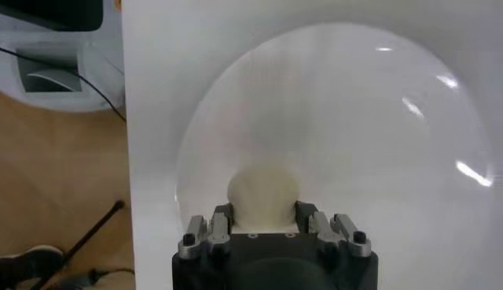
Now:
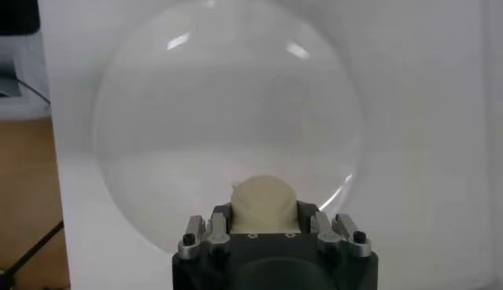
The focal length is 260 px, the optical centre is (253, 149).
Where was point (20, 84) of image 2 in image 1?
[81, 79]
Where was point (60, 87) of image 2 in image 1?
[138, 119]
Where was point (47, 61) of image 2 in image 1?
[126, 89]
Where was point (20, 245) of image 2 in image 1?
[77, 227]
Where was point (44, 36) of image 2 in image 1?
[124, 61]
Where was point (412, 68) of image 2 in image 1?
out of view
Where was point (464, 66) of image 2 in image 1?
out of view
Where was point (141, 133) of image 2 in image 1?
[225, 177]
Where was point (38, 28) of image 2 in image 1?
[100, 23]
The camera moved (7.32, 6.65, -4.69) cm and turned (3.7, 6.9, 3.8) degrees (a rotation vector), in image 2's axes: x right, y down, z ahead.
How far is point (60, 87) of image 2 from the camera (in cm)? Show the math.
Match in image 1: (138, 119)
Lens distortion: small
Without the rotation = (138, 119) rotated by (-3.7, -6.9, -3.8) degrees = (98, 144)
Disparity in y = 144 - 87 = 57 px
Pixels from centre = 144 - 149 = -5 px
Depth = (focal length * move down - pixels from centre * move ahead) / disparity = (260 * 6.65 - (-5) * (-4.69)) / 57 = (1729 - 23.45) / 57 = 1705.55 / 57 = 29.9 cm
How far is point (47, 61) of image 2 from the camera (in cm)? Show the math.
Match in image 1: (126, 89)
Lens distortion: small
Without the rotation = (126, 89) rotated by (-3.7, -6.9, -3.8) degrees = (83, 113)
Disparity in y = 113 - 61 = 52 px
Pixels from centre = 113 - 149 = -36 px
Depth = (focal length * move down - pixels from centre * move ahead) / disparity = (260 * 6.65 - (-36) * (-4.69)) / 52 = (1729 - 168.84) / 52 = 1560.16 / 52 = 30.0 cm
